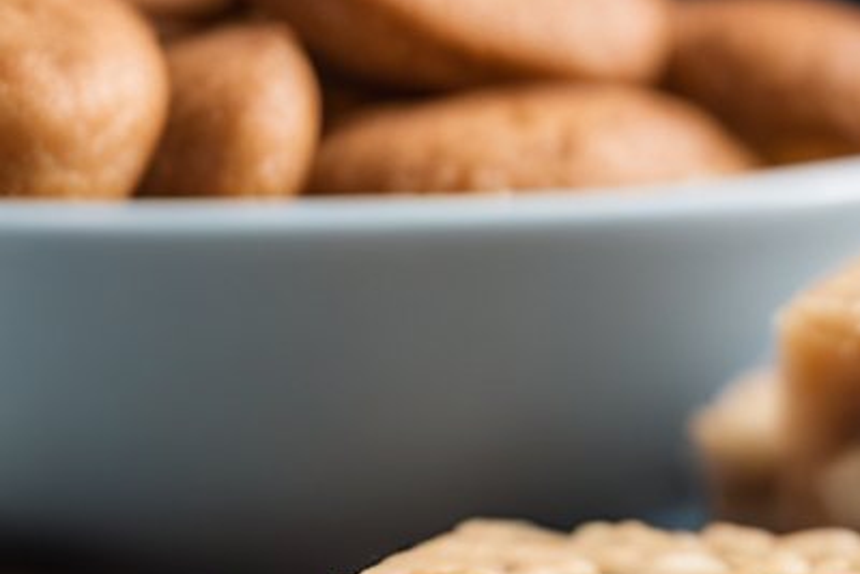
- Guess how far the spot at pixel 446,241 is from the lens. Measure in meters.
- Depth: 0.790 meters.
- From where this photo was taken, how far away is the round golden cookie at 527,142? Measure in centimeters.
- About 80.7 centimeters.
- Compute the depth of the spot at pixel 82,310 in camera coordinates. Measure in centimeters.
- Around 79.5 centimeters.
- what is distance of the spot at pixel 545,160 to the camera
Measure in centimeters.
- The depth is 80.7 centimeters.
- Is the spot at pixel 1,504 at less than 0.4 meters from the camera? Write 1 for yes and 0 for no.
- 0
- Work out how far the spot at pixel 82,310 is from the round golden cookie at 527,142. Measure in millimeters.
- Looks like 63 millimeters.
